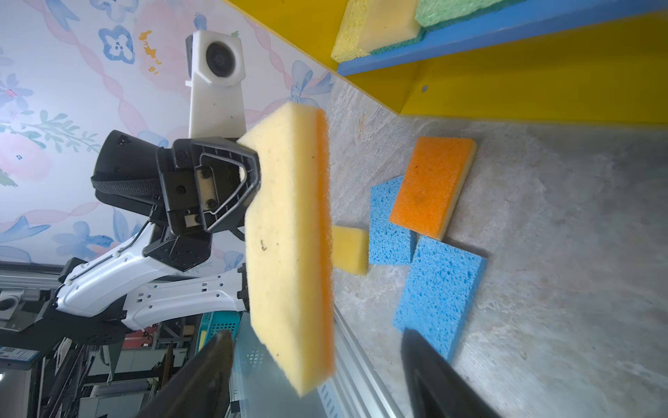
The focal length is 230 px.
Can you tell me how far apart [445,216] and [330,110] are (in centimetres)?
43.7

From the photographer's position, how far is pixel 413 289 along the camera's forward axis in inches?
11.62

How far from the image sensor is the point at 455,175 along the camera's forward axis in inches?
10.65

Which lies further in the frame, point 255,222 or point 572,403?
point 572,403

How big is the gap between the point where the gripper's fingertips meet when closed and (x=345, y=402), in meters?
0.362

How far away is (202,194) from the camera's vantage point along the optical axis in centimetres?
16.9

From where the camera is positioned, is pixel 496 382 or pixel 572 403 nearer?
pixel 572 403

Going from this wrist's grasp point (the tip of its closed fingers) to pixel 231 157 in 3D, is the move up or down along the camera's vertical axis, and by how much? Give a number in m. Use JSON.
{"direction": "up", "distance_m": 0.079}

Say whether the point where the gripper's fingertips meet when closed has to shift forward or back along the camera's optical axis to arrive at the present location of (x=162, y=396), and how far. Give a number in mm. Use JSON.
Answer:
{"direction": "back", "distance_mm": 30}

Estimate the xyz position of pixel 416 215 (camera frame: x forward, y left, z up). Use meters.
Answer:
(0.294, -0.126, -0.008)

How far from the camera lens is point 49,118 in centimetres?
47.0

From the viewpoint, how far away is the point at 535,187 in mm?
225

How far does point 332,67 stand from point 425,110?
14.7 centimetres

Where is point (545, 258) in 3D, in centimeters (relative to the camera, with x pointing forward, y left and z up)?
(21.0, -20.6, -4.2)

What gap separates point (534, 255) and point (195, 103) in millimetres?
318

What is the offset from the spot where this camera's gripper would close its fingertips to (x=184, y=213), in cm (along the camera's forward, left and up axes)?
(8.9, 10.2, 4.7)

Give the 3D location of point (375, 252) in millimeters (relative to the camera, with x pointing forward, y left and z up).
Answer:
(360, -91, -62)

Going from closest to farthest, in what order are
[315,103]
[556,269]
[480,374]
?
[556,269] < [480,374] < [315,103]

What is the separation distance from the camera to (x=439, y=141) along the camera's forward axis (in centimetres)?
29.5

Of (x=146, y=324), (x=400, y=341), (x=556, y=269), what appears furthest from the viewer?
(x=146, y=324)

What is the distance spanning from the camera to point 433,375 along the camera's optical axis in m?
0.067

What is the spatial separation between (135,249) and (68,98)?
407 millimetres

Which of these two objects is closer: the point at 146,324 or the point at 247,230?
the point at 247,230

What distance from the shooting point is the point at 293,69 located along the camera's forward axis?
62.8 centimetres

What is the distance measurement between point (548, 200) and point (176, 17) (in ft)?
2.253

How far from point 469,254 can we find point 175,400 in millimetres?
275

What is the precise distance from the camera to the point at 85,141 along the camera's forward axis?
19.99 inches
